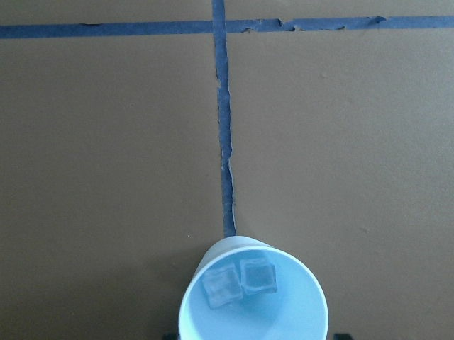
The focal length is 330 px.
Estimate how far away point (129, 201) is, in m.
0.244
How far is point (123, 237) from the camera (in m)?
0.244
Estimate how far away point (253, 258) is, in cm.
24.0
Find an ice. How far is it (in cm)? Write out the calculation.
Pixel: (221, 281)
Opposite edges: (217, 268), (227, 303)
Size in the image = sqrt((227 - 217)^2 + (303 - 268)^2) = 36 px
Actual size ≈ 2.6 cm
Depth = focal length * actual size / size in the image = 330 * 2.6 / 36 = 23.8 cm
